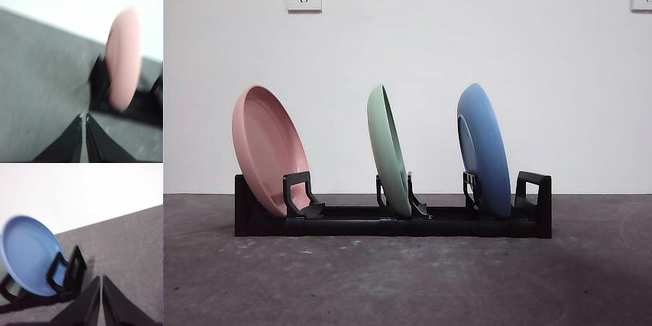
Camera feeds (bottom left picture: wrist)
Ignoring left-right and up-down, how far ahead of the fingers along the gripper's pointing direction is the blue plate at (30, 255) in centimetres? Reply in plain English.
Counting only the direction the gripper points, the blue plate at (30, 255) is ahead of the jaw tips by 22.9cm.
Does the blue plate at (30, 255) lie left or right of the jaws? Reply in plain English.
With the gripper as reference, the blue plate at (30, 255) sits to the left.
